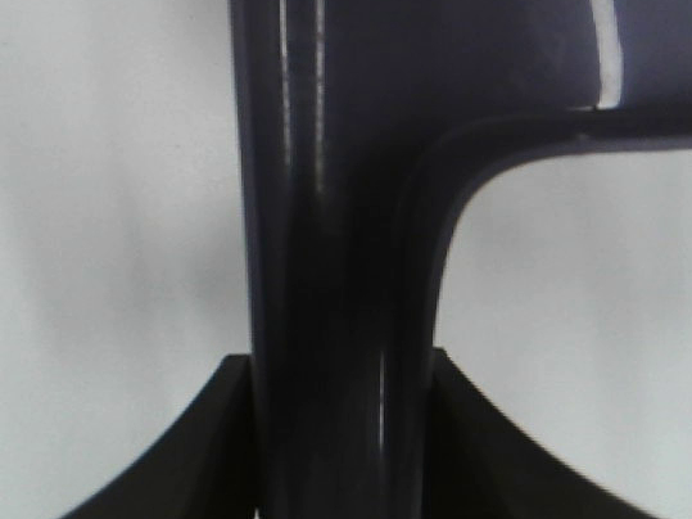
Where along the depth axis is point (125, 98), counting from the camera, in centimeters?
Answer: 15.6 cm.
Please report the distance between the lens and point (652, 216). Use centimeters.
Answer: 17.4 cm.
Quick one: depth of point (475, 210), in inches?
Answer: 6.7 in.
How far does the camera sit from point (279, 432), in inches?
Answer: 4.6 in.
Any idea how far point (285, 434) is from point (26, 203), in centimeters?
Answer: 9.6 cm.
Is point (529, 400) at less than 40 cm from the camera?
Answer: Yes.
